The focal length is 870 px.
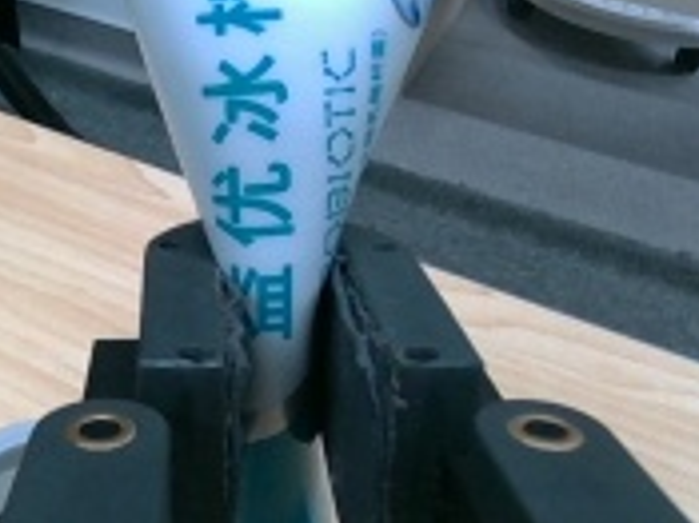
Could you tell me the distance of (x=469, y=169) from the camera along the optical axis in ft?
4.752

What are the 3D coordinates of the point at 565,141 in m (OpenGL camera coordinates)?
(0.351, 0.201, -1.532)

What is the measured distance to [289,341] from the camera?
0.094 meters

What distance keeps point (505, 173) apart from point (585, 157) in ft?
0.484

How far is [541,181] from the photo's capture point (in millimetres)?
1445

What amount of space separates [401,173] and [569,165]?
0.278m

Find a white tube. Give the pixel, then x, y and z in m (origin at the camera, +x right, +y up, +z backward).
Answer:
(289, 21), at (-0.006, 0.022, -0.080)

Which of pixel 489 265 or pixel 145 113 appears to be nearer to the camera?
pixel 489 265

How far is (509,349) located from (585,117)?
130.1 cm

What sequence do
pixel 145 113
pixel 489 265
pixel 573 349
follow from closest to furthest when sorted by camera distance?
pixel 573 349, pixel 489 265, pixel 145 113

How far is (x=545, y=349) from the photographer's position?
1.219ft

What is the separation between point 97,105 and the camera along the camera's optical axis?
148.4 cm

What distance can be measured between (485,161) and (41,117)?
724mm

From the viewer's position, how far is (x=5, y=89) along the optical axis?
1310mm

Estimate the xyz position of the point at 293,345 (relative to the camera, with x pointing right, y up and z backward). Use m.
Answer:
(-0.006, -0.009, -0.094)

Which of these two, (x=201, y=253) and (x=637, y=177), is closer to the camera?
(x=201, y=253)

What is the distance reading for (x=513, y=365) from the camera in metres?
0.362

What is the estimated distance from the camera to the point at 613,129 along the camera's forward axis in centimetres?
157.4
